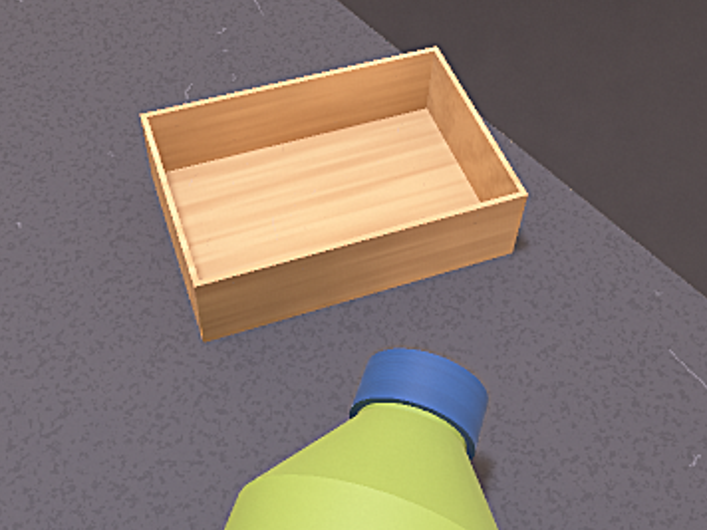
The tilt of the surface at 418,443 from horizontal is 35°.
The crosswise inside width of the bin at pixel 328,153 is 6.1 centimetres.
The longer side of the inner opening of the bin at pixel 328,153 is 9.2 centimetres.
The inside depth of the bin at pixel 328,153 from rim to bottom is 2.6 centimetres.
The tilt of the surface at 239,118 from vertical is 0°.
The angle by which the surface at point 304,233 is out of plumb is 90°.
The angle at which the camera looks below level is 55°.
